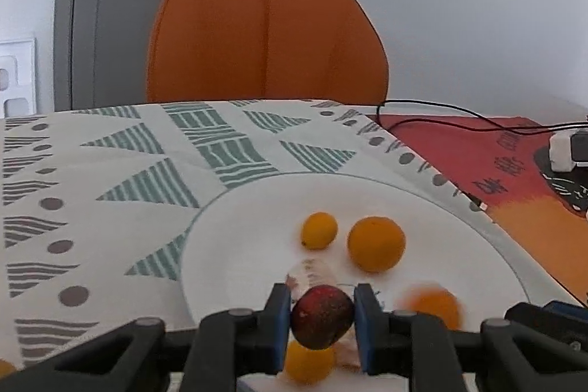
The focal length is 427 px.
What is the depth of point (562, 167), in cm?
56.2
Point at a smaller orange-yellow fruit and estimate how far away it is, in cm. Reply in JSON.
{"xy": [319, 230], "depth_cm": 28.3}
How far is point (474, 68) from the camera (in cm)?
93.8
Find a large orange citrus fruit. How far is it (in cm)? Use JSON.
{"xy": [376, 243], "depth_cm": 26.4}
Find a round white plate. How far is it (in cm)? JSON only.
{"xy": [226, 235], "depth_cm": 24.7}
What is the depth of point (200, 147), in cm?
37.8
